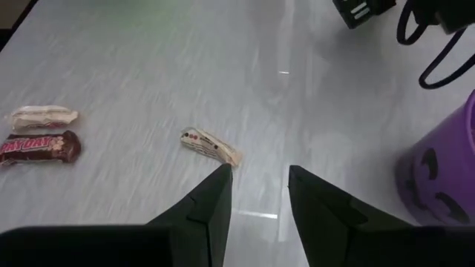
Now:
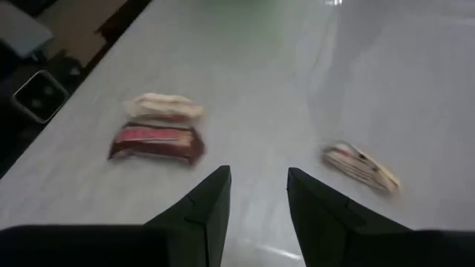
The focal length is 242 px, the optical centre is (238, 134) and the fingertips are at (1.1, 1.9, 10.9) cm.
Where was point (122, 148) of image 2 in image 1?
[4, 159]
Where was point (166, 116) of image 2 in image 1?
[45, 124]
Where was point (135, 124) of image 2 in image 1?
[15, 136]
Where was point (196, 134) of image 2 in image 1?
[72, 136]
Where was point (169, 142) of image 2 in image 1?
[43, 149]
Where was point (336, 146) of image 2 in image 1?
[187, 132]
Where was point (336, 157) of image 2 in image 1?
[188, 140]
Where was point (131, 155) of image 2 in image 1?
[15, 163]
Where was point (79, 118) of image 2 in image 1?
out of view
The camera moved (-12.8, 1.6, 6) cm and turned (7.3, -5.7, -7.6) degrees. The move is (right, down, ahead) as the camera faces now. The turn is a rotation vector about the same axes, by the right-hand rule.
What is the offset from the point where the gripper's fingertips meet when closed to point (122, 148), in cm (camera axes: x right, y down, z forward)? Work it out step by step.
In image 1: (4, 159)
Lens distortion: small
Corrected for the turn = (4, 159) rotated by (-7.3, 5.7, 7.6) degrees = (41, 159)
Shift in x = 41 - 122 = -81 px
Pixels from centre = 41 - 238 = -197 px
Depth = (focal length * move right - pixels from centre * move ahead) / shift = (242 * (-12.8) - (-197) * 6) / (-81) = (-3097.6 - (-1182)) / (-81) = -1915.6 / (-81) = 23.6 cm
Right of the camera = (x - centre x) * depth / focal length = (122 - 238) * 23.6 / 242 = -11.3 cm
Down from the camera = (y - centre y) * depth / focal length = (148 - 134) * 23.6 / 242 = 1.4 cm
From the fingertips = (right, down, depth) - fingertips = (-11.3, 1.4, 23.6) - (1.1, 1.9, 10.9) = (-12.4, -0.5, 12.7) cm
Between the fingers? no
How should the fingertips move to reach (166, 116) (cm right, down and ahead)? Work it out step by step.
In image 1: (45, 124)
Lens distortion: small
Corrected for the turn = (45, 124) rotated by (-7.3, 5.7, 7.6) degrees = (83, 132)
Shift in x = 83 - 166 = -83 px
Pixels from centre = 83 - 238 = -155 px
Depth = (focal length * move right - pixels from centre * move ahead) / shift = (242 * (-12.8) - (-155) * 6) / (-83) = (-3097.6 - (-930)) / (-83) = -2167.6 / (-83) = 26.1 cm
Right of the camera = (x - centre x) * depth / focal length = (166 - 238) * 26.1 / 242 = -7.8 cm
Down from the camera = (y - centre y) * depth / focal length = (116 - 134) * 26.1 / 242 = -1.9 cm
From the fingertips = (right, down, depth) - fingertips = (-7.8, -1.9, 26.1) - (1.1, 1.9, 10.9) = (-8.9, -3.8, 15.2) cm
Between the fingers? no
